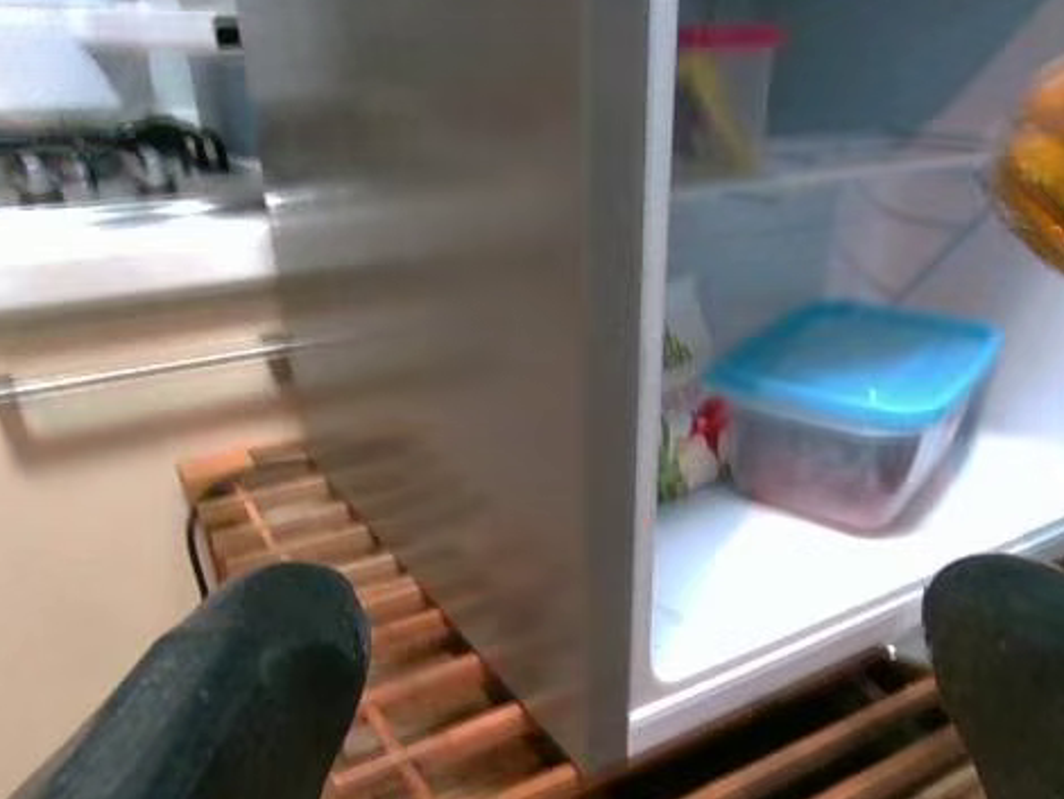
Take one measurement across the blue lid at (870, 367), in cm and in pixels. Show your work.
Physical size ≈ 13.1 cm
Opposite edges: (739, 347), (976, 383)
Size in pixels = sqrt((976 - 739)^2 + (383 - 347)^2) = 240 px
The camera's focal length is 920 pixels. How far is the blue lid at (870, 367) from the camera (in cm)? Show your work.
Distance from the camera = focal length * physical size / size in pixels = 920 * 13.1 / 240 = 50.2 cm
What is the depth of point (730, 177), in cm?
43.1
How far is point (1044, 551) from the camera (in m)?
0.527
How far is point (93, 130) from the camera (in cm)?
83.4
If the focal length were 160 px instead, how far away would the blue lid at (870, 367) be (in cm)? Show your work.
Distance from the camera = focal length * physical size / size in pixels = 160 * 13.1 / 240 = 8.7 cm
